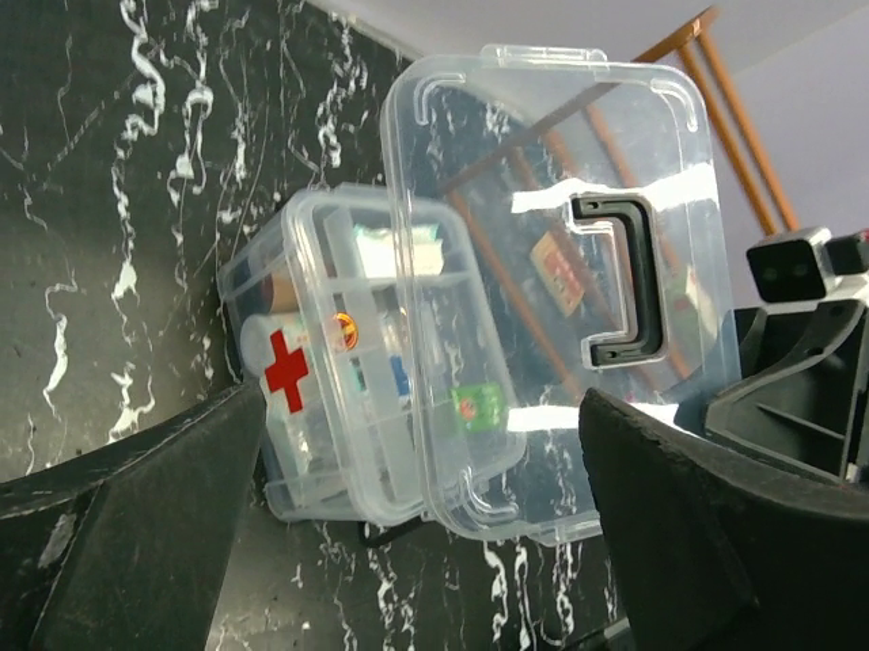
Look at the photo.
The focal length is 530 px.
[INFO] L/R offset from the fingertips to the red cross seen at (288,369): 3.5 inches to the left
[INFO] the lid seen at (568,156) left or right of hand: right
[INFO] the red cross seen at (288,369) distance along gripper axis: 4.9 inches
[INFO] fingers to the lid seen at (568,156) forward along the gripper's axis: 5.6 inches
